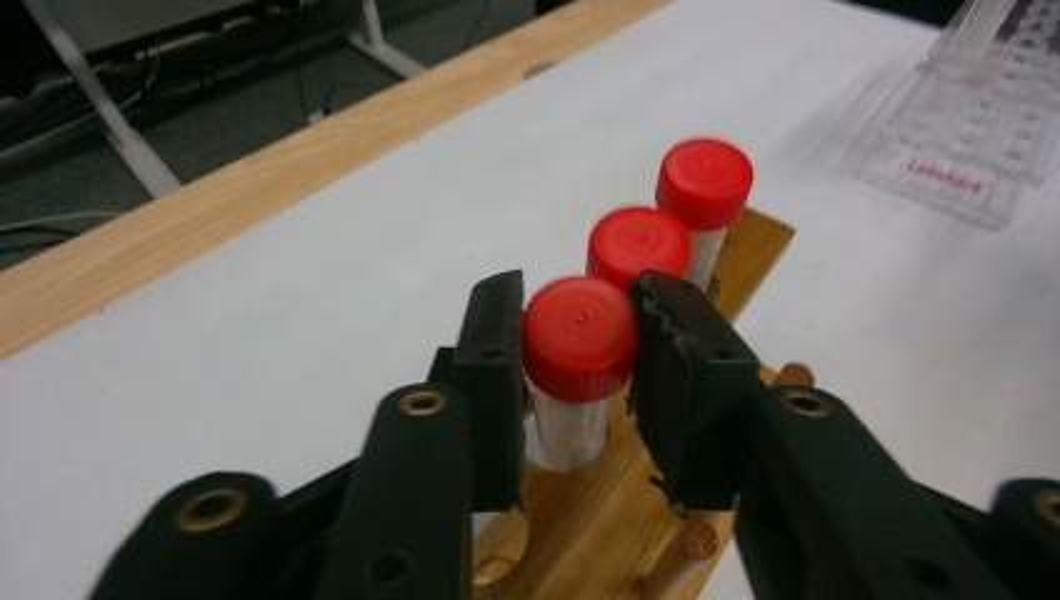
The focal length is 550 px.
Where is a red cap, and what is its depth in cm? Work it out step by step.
Location: (578, 321)
Edges: (580, 278), (580, 401)
Apparent size = 401 − 278 = 123 px
Real size ≈ 2.0 cm
Depth = focal length × real size / apparent size = 550 × 2.0 / 123 = 8.9 cm
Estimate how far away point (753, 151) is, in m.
0.349
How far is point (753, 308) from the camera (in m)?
0.265
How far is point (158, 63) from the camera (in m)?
1.668
